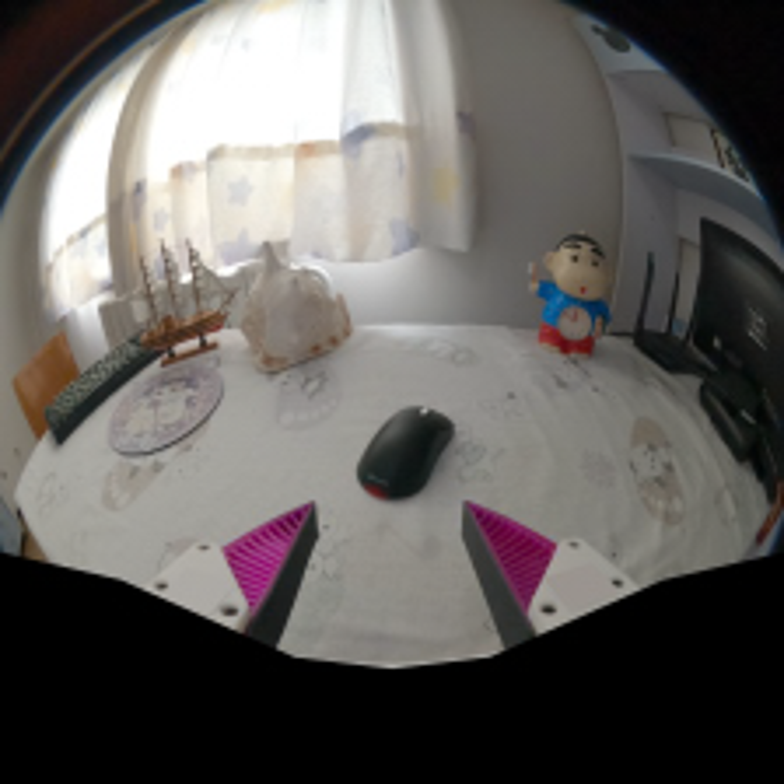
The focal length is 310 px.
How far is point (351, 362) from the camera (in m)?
0.476
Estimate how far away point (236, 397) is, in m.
0.395
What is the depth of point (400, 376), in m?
0.442
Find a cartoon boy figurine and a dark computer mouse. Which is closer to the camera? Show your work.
Cartoon boy figurine: at (575, 313), depth: about 45.0 cm
Dark computer mouse: at (400, 460), depth: about 27.6 cm
Comparison: 27.6 < 45.0
Closer to the camera: dark computer mouse
